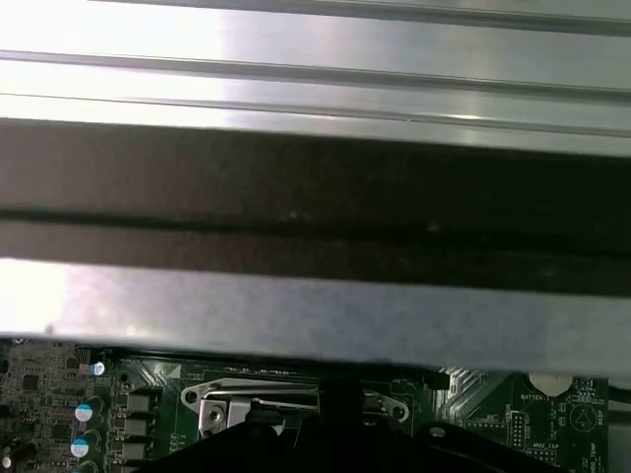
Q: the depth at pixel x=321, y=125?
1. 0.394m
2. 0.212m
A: 2. 0.212m
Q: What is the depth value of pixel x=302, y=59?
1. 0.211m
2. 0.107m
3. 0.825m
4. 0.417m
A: 1. 0.211m
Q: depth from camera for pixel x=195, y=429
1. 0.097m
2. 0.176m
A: 2. 0.176m
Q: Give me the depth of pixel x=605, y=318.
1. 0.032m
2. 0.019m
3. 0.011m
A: 1. 0.032m
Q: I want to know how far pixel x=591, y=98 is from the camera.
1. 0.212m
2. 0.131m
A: 1. 0.212m
